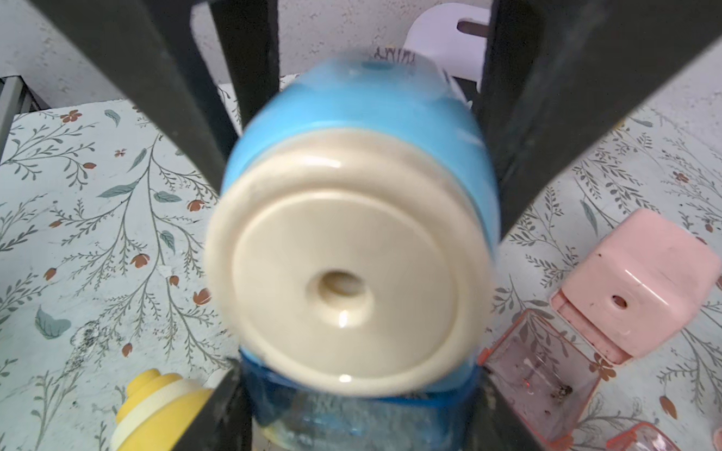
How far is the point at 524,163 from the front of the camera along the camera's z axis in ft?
0.219

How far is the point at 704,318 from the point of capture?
288 millimetres

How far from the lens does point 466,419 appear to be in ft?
0.275

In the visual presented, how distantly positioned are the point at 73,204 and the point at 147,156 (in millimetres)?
67

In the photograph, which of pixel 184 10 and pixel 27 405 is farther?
pixel 27 405

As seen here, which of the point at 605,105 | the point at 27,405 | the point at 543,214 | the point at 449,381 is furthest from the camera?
the point at 543,214

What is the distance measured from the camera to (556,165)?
0.066 m

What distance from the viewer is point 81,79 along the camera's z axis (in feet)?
1.339

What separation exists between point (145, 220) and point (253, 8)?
251 millimetres

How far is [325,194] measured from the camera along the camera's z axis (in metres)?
0.052

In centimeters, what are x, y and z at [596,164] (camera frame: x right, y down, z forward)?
(25.0, -6.2, 38.7)

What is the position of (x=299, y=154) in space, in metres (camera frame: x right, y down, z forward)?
(-0.009, -0.010, 0.052)

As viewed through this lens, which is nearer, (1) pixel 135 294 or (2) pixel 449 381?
(2) pixel 449 381

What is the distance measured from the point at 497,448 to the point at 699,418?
0.870 feet

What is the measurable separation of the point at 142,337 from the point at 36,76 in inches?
13.80

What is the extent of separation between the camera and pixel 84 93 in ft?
1.377

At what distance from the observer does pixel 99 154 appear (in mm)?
324

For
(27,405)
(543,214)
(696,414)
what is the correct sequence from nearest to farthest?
(27,405) → (696,414) → (543,214)

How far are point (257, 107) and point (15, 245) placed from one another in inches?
11.07

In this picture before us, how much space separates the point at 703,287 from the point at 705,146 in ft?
1.102

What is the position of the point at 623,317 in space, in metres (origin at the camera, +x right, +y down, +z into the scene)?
(0.151, 0.048, 0.219)

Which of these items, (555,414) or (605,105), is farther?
(555,414)

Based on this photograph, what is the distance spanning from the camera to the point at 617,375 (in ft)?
0.836
